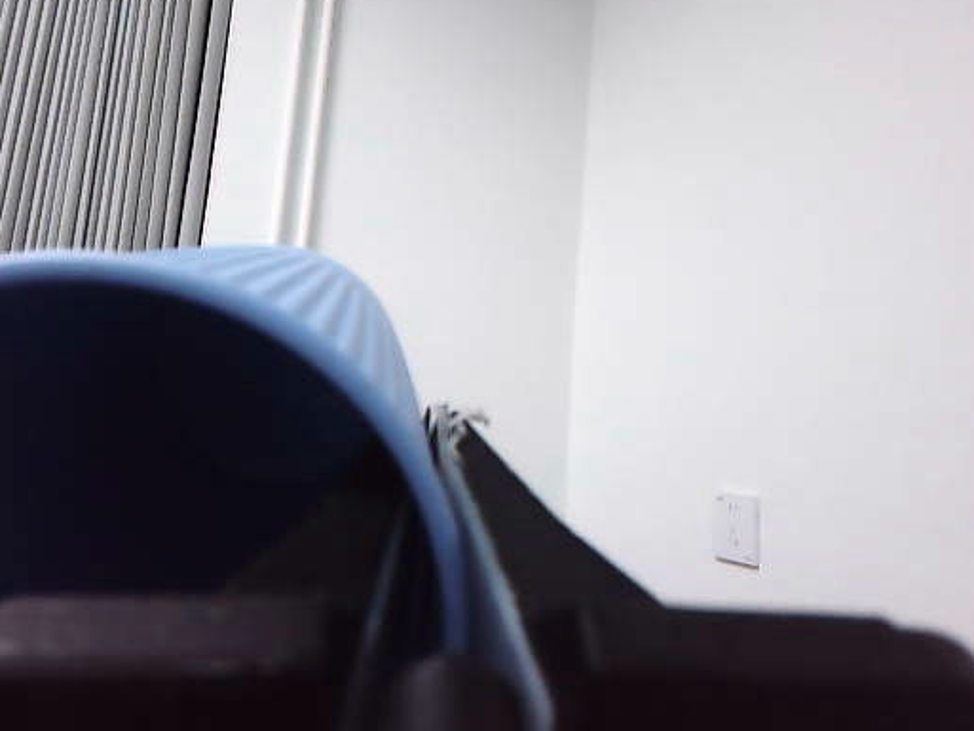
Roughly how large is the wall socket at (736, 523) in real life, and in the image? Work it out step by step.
Actual size: about 9.9 cm
Endpoints: (736, 490), (736, 564)
Size in the image = 564 - 490 = 74 px
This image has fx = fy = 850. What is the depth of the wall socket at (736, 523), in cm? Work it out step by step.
Depth = focal length * actual size / size in the image = 850 * 9.9 / 74 = 113.7 cm
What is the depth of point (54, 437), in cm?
15.5
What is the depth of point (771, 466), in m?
1.139
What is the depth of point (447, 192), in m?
1.601
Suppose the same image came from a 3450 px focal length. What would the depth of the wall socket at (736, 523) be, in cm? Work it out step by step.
Depth = focal length * actual size / size in the image = 3450 * 9.9 / 74 = 461.6 cm
